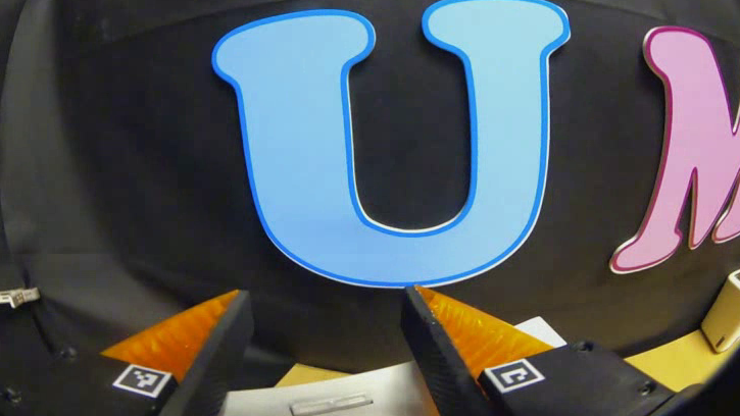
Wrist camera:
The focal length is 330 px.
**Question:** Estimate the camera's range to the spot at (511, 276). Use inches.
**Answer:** 12.7

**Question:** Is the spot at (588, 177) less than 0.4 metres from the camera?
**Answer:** yep

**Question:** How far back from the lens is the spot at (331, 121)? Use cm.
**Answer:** 27.6

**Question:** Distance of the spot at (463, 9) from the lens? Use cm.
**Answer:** 21.8

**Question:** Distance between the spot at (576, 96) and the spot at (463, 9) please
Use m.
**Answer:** 0.132

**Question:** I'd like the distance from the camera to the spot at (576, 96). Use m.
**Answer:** 0.234

